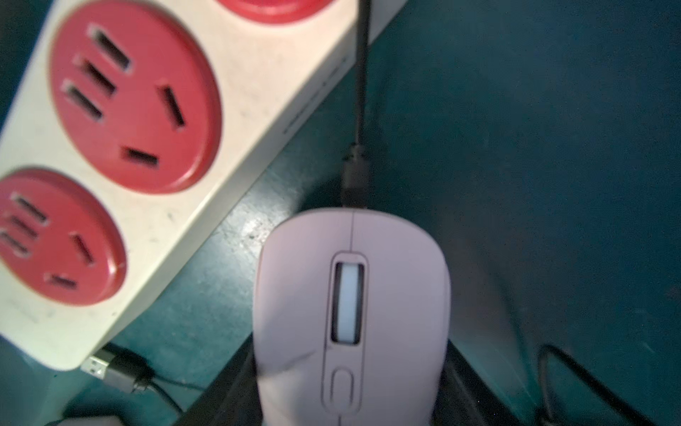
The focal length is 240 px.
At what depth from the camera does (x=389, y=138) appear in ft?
0.25

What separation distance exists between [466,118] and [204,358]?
14.3cm

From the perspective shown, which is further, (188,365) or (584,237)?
(188,365)

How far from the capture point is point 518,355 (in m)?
0.10

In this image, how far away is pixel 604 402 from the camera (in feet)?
0.32

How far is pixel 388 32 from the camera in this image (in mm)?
68

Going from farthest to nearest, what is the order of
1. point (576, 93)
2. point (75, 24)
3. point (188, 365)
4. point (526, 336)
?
point (188, 365) > point (526, 336) > point (576, 93) > point (75, 24)

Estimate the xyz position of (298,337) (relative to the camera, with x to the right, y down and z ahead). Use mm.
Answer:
(-12, 35, 66)

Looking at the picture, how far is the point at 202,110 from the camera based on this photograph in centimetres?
5.0

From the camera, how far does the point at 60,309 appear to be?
6.9 centimetres

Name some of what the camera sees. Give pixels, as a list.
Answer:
- stiff far-end plug (355,176)

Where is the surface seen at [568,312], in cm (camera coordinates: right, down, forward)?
(8.5, 3.9, 8.9)

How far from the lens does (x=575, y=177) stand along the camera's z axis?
0.07 meters

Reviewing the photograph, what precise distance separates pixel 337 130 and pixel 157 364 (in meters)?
0.14

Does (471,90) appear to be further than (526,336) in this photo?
No

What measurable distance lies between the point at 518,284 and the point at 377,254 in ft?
0.20

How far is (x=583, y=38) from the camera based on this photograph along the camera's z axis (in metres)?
0.07

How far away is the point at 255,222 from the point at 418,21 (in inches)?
3.12
